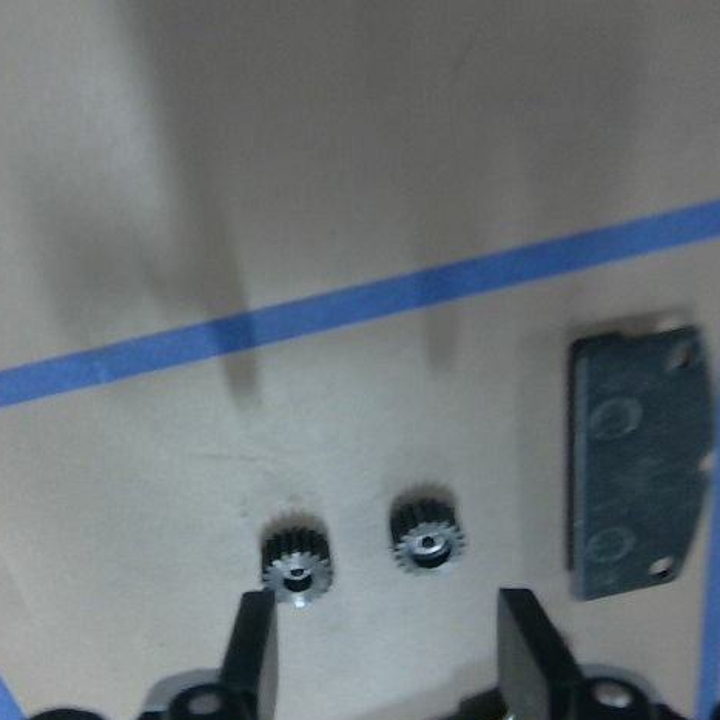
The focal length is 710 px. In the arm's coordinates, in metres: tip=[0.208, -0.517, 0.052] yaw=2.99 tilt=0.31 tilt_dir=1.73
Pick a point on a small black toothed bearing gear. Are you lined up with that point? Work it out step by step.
Small black toothed bearing gear: pixel (427, 538)
Going straight down, the gripper lands at: (354, 494)
Gap right in the image ≈ 0.022 m
Gap up in the image ≈ -0.016 m
Image right, in the arm's axes = (cos(yaw), sin(yaw)) = (cos(2.99), sin(2.99)) = (-0.989, 0.151)
Image up, in the arm's axes = (-sin(yaw), cos(yaw)) = (-0.151, -0.989)
Move = gap right × image right + gap up × image up = 0.022 × (-0.989, 0.151) + (-0.016) × (-0.151, -0.989) = (-0.019, 0.019) m
Goal = tip + move = (0.208, -0.517) + (-0.019, 0.019) = (0.189, -0.498) m
Distance to move = √((-0.019)² + 0.019²) = 0.027 m
Lined up (within 0.02 m)? 0.027 ≥ 0.02, so no
